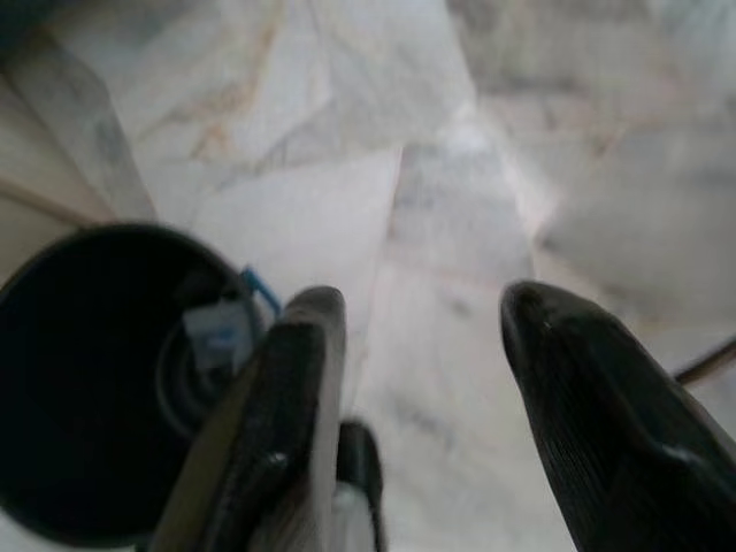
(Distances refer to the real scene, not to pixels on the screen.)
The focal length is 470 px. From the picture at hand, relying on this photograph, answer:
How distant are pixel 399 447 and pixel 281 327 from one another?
63.8 centimetres

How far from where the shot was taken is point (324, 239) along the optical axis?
0.719 m

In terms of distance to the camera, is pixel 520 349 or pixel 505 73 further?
pixel 505 73

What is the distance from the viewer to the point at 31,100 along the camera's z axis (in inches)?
32.44

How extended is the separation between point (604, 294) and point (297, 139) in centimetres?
53.5

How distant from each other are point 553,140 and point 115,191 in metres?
0.726

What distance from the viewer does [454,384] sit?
67.1 centimetres

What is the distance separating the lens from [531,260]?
0.704 metres

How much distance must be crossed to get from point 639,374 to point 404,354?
0.631 m

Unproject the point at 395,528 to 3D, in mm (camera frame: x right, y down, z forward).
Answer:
(41, 357, 637)

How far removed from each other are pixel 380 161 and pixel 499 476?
0.498 m

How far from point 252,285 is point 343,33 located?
1.783ft

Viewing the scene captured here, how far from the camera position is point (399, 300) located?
2.285 feet

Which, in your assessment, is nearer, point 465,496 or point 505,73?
point 465,496

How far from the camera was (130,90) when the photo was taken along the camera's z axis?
2.671 ft

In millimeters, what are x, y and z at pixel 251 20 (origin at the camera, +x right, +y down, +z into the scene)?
(-198, -434, 811)

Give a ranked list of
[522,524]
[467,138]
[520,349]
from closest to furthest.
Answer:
[520,349] < [522,524] < [467,138]

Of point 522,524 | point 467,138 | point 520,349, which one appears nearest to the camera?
point 520,349

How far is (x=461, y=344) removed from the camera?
2.236ft

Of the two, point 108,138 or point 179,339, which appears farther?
point 108,138

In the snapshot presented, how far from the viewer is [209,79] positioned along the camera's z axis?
2.623 feet

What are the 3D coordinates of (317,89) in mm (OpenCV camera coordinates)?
(-78, -297, 770)

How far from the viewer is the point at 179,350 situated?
672 millimetres
